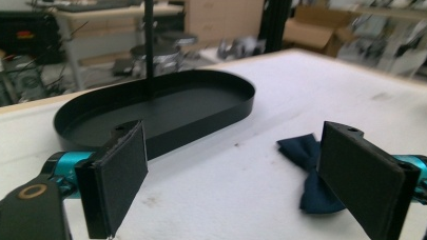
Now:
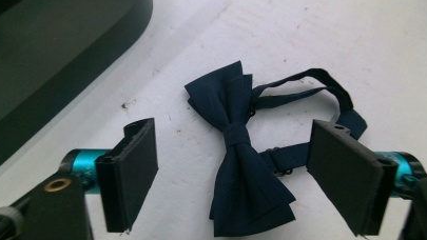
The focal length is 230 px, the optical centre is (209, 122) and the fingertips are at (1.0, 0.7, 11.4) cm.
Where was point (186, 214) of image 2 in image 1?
[281, 204]
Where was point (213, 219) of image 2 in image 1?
[302, 208]
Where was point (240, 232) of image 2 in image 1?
[323, 209]
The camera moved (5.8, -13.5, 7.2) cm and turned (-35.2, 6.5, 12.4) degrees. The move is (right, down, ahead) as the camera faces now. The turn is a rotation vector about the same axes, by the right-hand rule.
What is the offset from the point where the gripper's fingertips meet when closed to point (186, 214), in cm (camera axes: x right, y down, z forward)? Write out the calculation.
Match in image 1: (281, 204)
Lens distortion: small
Without the rotation = (281, 204) rotated by (35.2, -6.5, -12.4) degrees = (252, 44)
Shift in y = 44 - 214 = -170 px
Pixels from centre = 44 - 122 = -78 px
Depth = (focal length · move down - pixels from centre · move ahead) / shift = (230 · (-13.5) - (-78) · 7.2) / (-170) = (-3105 - (-561.6)) / (-170) = -2543.4 / (-170) = 15.0 cm
Right of the camera = (x - centre x) · depth / focal length = (186 - 209) · 15.0 / 230 = -1.5 cm
Down from the camera = (y - centre y) · depth / focal length = (214 - 122) · 15.0 / 230 = 6.0 cm
From the fingertips = (right, down, depth) - fingertips = (-1.5, 6.0, 15.0) - (1.0, 0.7, 11.4) = (-2.5, 5.3, 3.6) cm
If I closed now, would that point be between the fingertips? no
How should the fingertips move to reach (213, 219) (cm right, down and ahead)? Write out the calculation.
Match in image 1: (302, 208)
Lens distortion: small
Without the rotation = (302, 208) rotated by (35.2, -6.5, -12.4) degrees = (272, 44)
Shift in y = 44 - 219 = -175 px
Pixels from centre = 44 - 122 = -78 px
Depth = (focal length · move down - pixels from centre · move ahead) / shift = (230 · (-13.5) - (-78) · 7.2) / (-175) = (-3105 - (-561.6)) / (-175) = -2543.4 / (-175) = 14.5 cm
Right of the camera = (x - centre x) · depth / focal length = (213 - 209) · 14.5 / 230 = 0.3 cm
Down from the camera = (y - centre y) · depth / focal length = (219 - 122) · 14.5 / 230 = 6.1 cm
From the fingertips = (right, down, depth) - fingertips = (0.3, 6.1, 14.5) - (1.0, 0.7, 11.4) = (-0.7, 5.4, 3.1) cm
If I closed now, would that point be between the fingertips? no
